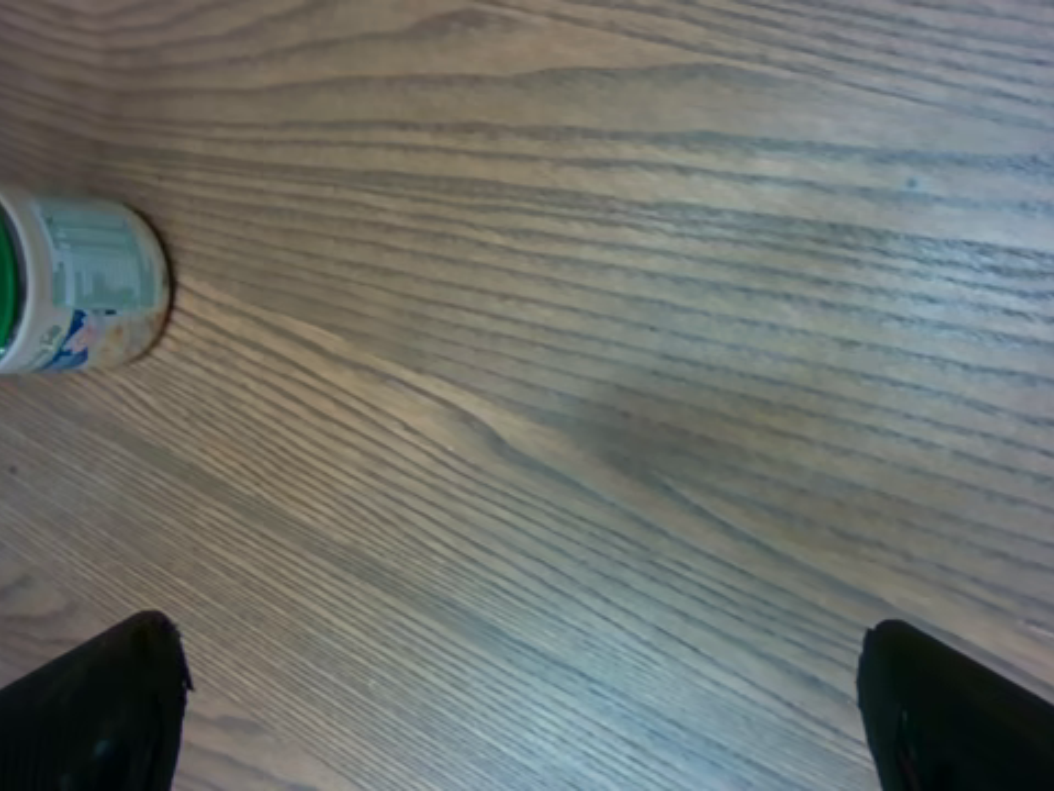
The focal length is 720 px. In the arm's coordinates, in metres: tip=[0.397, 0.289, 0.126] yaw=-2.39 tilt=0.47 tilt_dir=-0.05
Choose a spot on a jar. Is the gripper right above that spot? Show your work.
Jar: pixel (5, 282)
Going straight down, the gripper lands at: (683, 468)
Error right in the image ~ -0.203 m
Error up in the image ~ 0.057 m
Image right, in the arm's axes = (cos(yaw), sin(yaw)) = (cos(-2.39), sin(-2.39)) = (-0.731, -0.683)
Image up, in the arm's axes = (-sin(yaw), cos(yaw)) = (0.683, -0.731)
Move = error right * image right + error up * image up = -0.203 * (-0.731, -0.683) + 0.057 * (0.683, -0.731) = (0.187, 0.097) m
Target = tip + move = (0.397, 0.289) + (0.187, 0.097) = (0.584, 0.386) m
Length of the move = sqrt(0.187**2 + 0.097**2) = 0.211 m
Lined up (within 0.02 m)? 0.211 >= 0.02, so no
